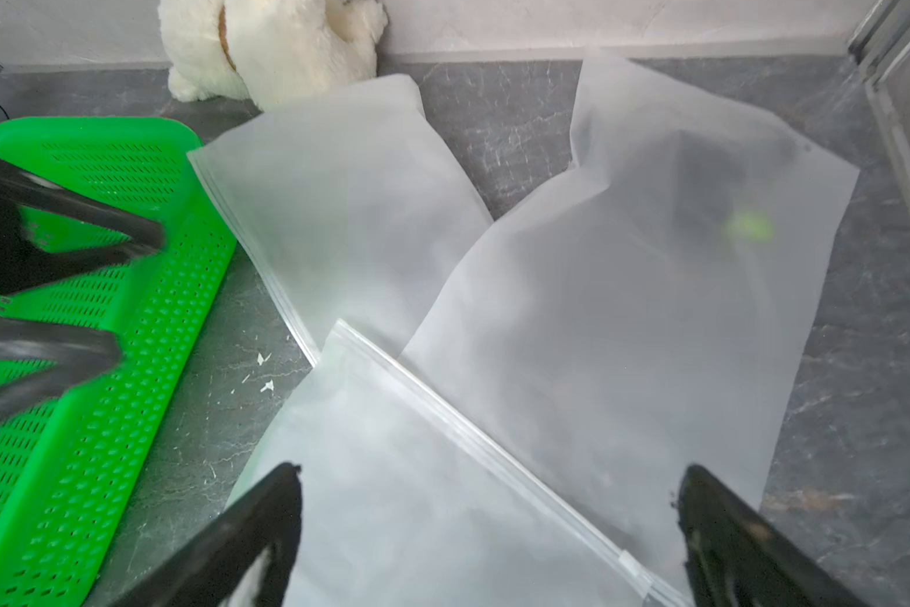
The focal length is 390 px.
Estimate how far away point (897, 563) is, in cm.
22.6
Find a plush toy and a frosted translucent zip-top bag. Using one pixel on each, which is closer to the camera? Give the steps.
Plush toy: at (269, 32), depth ≈ 33.3 cm
Frosted translucent zip-top bag: at (378, 544), depth ≈ 25.8 cm
Depths: 25.8 < 33.3
Closer to the camera: frosted translucent zip-top bag
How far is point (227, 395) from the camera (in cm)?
31.6
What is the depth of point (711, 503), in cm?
7.9
